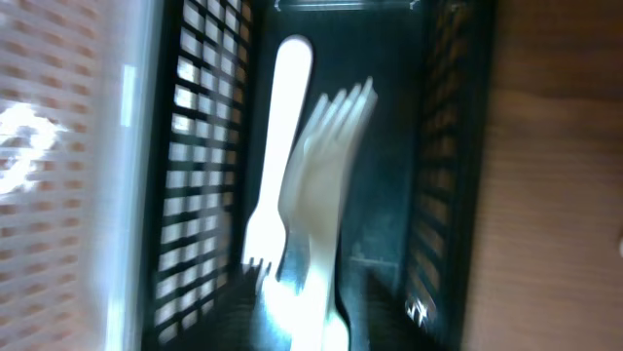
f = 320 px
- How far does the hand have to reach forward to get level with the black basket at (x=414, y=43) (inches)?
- approx. 4.7in
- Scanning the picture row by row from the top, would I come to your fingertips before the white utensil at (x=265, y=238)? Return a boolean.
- false
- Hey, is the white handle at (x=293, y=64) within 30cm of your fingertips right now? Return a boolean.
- true
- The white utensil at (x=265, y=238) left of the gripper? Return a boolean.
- true
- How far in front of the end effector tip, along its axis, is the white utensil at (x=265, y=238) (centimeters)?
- approx. 8.2cm
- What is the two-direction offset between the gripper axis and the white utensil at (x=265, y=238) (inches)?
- 1.0in left, then 1.6in down
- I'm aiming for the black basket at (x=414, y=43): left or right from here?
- right
